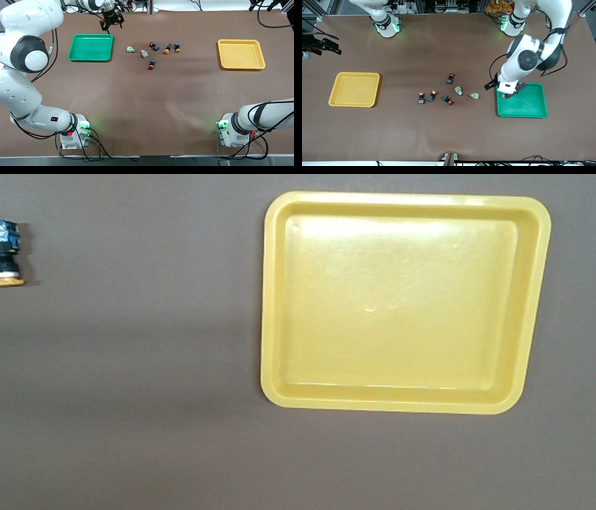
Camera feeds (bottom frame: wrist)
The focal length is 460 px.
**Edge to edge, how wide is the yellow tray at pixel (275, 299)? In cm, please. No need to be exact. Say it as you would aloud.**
thirty-four centimetres

